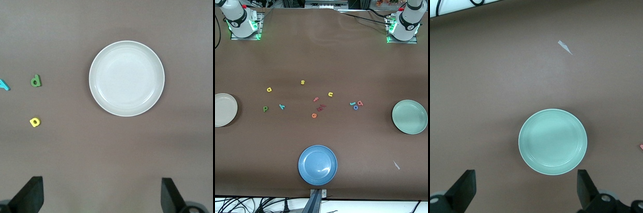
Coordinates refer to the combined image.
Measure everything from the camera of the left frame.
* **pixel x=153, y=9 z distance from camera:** 0.50 m.
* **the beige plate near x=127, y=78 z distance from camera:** 0.54 m.
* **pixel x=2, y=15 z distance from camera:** 0.53 m.
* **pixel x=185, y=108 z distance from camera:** 0.55 m.
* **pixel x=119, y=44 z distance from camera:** 0.51 m.
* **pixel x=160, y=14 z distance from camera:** 0.50 m.
